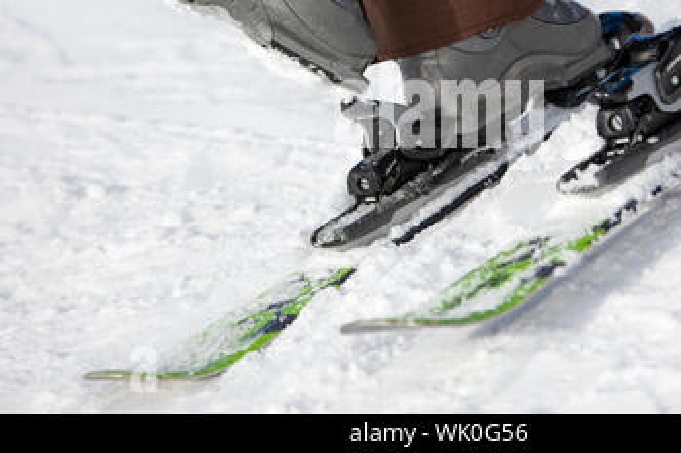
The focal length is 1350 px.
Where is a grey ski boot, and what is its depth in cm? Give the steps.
Position in the image: (508, 73)
Endpoints: (400, 139), (639, 14)
Size in the image = √((639 − 400)² + (139 − 14)²) = 270 px
Real size ≈ 27.8 cm
Depth = focal length × real size ÷ size in the image = 1350 × 27.8 ÷ 270 = 139.0 cm
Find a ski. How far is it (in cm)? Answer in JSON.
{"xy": [484, 172], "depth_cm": 138.5}
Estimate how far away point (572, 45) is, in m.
1.45
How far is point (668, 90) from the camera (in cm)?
132.7
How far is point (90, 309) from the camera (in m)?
1.37
